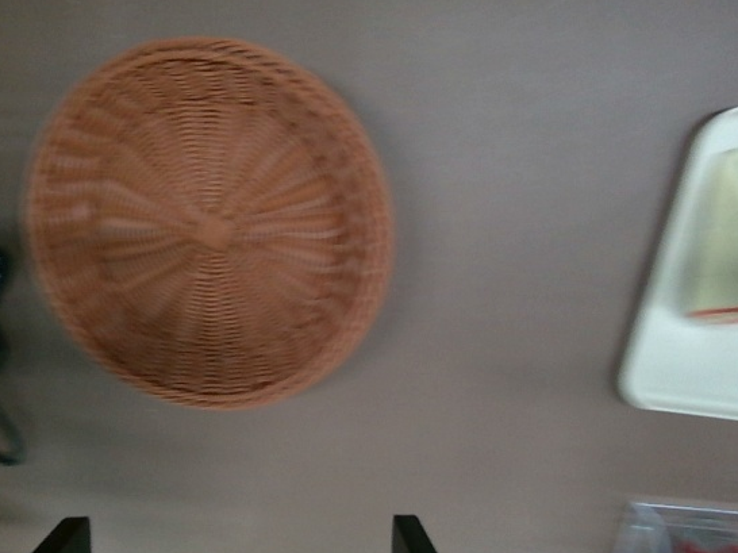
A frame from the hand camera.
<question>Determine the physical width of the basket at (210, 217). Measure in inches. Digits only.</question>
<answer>11.6</answer>
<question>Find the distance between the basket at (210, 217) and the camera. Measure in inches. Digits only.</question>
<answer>17.8</answer>
